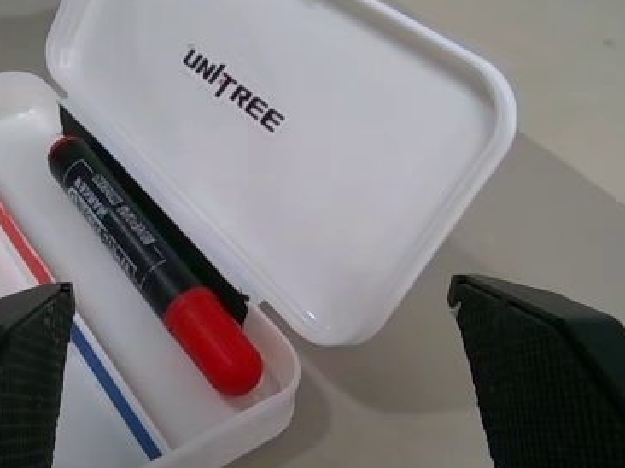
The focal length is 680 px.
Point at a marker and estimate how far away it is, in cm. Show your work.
Pixel: (192, 311)
Edge pixels: (131, 283), (173, 250)
Size in the image = √((173 - 131)² + (283 - 250)²) = 53 px
True size ≈ 1.5 cm
Distance from the camera = focal length · true size / size in the image = 680 · 1.5 / 53 = 19.2 cm
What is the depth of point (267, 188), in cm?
18.7
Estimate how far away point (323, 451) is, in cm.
16.6
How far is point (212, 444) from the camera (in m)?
0.151
